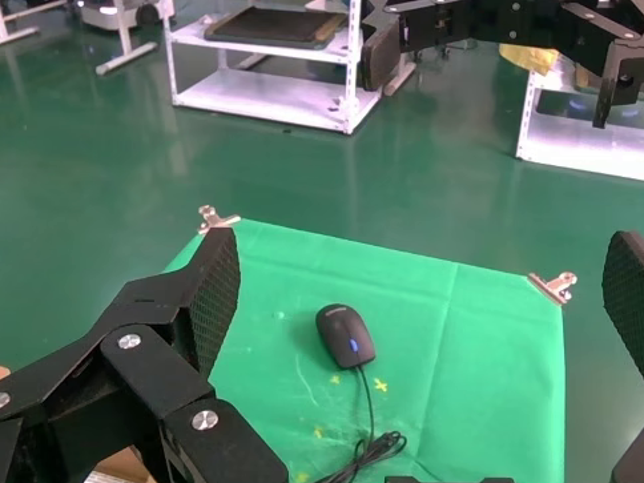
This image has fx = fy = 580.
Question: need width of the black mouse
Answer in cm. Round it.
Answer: Roughly 6 centimeters

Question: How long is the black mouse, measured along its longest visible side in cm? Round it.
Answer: Roughly 9 centimeters

